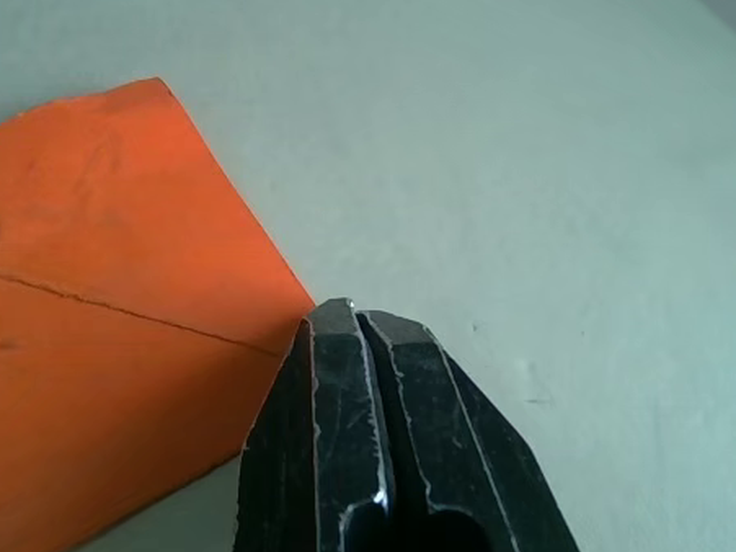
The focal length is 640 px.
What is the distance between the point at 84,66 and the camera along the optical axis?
0.129 meters

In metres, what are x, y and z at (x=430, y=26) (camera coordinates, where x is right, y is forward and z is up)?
(0.016, 0.161, 0.063)

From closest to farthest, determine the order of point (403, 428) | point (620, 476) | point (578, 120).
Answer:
point (403, 428), point (620, 476), point (578, 120)

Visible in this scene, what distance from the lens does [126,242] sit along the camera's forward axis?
4.16 inches

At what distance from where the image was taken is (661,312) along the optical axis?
0.126 metres

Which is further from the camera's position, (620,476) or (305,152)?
(305,152)

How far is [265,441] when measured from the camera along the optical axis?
0.067 metres

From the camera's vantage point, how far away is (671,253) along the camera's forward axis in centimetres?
13.5

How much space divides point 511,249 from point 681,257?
0.037 m

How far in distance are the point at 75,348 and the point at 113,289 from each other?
11 millimetres

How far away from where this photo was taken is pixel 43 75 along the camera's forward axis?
12.5 centimetres

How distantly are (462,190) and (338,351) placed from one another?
0.215 feet

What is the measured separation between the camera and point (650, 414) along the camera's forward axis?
0.371ft

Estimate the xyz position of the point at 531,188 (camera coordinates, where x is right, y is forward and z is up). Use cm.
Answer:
(3.4, 13.7, 1.8)

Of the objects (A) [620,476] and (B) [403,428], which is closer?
(B) [403,428]

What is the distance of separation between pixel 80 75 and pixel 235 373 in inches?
2.96

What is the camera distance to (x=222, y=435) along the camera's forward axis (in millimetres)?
92
